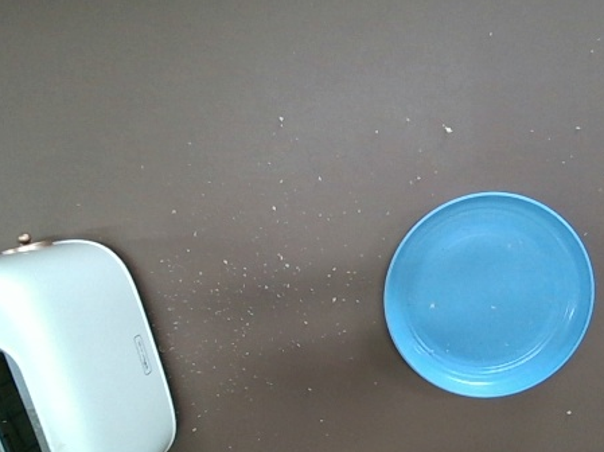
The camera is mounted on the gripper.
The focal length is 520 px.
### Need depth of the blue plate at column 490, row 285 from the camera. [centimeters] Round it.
Looks like 51 centimeters.

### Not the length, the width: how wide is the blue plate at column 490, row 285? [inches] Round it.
8 inches, roughly.

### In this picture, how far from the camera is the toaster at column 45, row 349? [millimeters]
I'd estimate 354 millimeters.

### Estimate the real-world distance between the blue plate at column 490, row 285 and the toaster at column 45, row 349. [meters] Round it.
approx 0.37 meters

